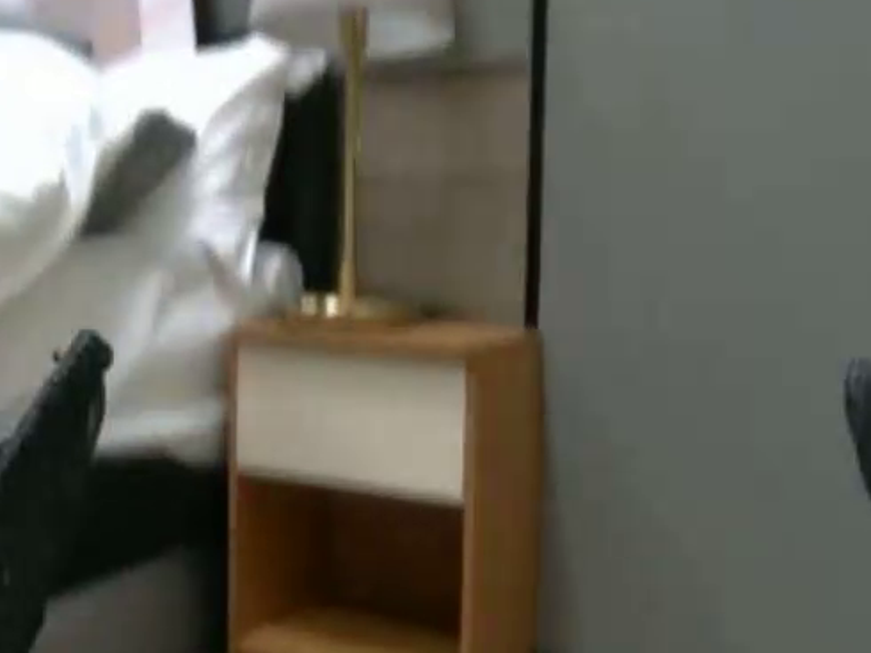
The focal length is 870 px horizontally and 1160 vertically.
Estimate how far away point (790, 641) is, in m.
1.223
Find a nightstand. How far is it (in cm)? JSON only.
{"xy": [388, 527], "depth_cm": 145.3}
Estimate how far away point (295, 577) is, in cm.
141.3
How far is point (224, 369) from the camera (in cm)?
125.0
